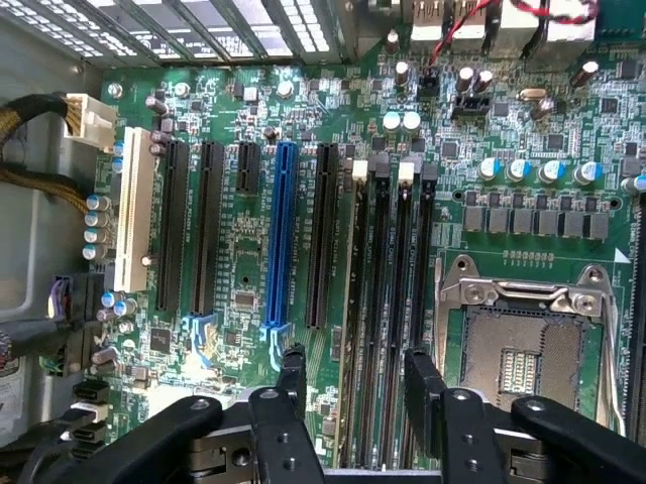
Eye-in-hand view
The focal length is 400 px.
Q: How far into the scene is the white end latch at pixel x=359, y=170, counting from the camera? If something is missing from the image, reply skip.
A: about 17.7 cm
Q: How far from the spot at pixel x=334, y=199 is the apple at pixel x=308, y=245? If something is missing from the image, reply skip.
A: skip
Q: How much distance separates the camera from the spot at pixel x=492, y=58?
A: about 18.4 cm
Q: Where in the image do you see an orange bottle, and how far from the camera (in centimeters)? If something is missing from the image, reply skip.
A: skip
Q: Depth of the spot at pixel x=126, y=263 from the viewer?
A: about 20.5 cm
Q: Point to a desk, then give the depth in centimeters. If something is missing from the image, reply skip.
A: skip
